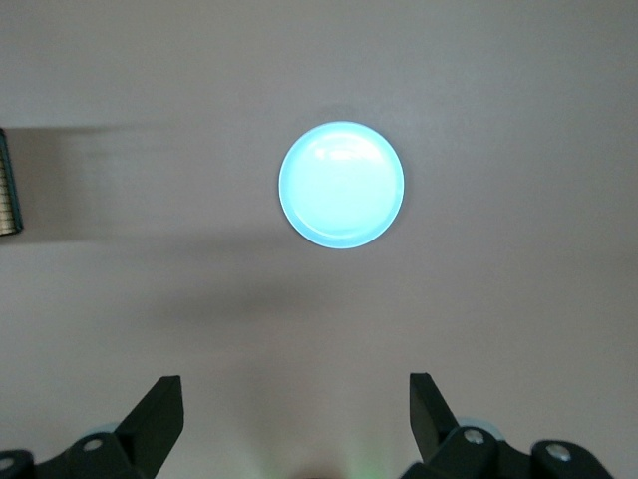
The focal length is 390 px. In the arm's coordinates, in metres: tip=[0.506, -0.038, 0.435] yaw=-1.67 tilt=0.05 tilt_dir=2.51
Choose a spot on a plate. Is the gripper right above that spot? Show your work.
Plate: at (341, 186)
Where the gripper would land: (318, 234)
Gap right in the picture ≈ 0.036 m
Gap up in the picture ≈ 0.074 m
Picture right, in the arm's axes = (cos(yaw), sin(yaw)) = (cos(-1.67), sin(-1.67)) = (-0.099, -0.995)
Picture up, in the arm's axes = (-sin(yaw), cos(yaw)) = (0.995, -0.099)
Move = gap right * picture right + gap up * picture up = 0.036 * (-0.099, -0.995) + 0.074 * (0.995, -0.099) = (0.070, -0.043) m
Goal = tip + move = (0.506, -0.038) + (0.070, -0.043) = (0.576, -0.081) m
Length of the move = sqrt(0.070^2 + (-0.043)^2) = 0.082 m
Lined up (within 0.02 m)? 0.082 >= 0.02, so no
